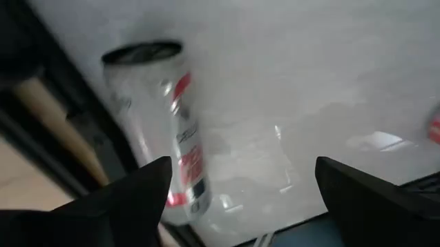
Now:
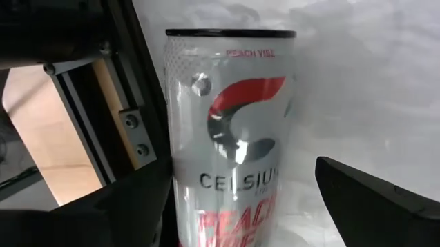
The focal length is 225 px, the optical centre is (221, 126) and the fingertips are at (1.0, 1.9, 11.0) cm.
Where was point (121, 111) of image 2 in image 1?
[69, 117]
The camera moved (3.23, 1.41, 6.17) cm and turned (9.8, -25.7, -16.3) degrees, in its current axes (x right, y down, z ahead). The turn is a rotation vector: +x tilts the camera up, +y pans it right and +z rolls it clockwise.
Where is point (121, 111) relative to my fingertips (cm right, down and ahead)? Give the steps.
Match in image 1: (69, 117)
Lens distortion: small
Without the rotation = (69, 117) rotated by (-9.8, 25.7, 16.3) degrees = (189, 132)
Shift in x = 189 − 121 = 68 px
Pixels from centre = 189 − 221 = -32 px
Depth = (focal length × move right − pixels from centre × move ahead) / shift = (225 × 3.23 − (-32) × 6.17) / 68 = (726.75 − (-197.44)) / 68 = 924.19 / 68 = 13.6 cm
Right of the camera = (x − centre x) × depth / focal length = (121 − 221) × 13.6 / 225 = -6.0 cm
Down from the camera = (y − centre y) × depth / focal length = (111 − 126) × 13.6 / 225 = -0.9 cm
From the fingertips = (right, down, depth) − fingertips = (-6.0, -0.9, 13.6) − (1.0, 1.9, 11.0) = (-7.0, -2.8, 2.6) cm
Is that point where the fingertips would close? no
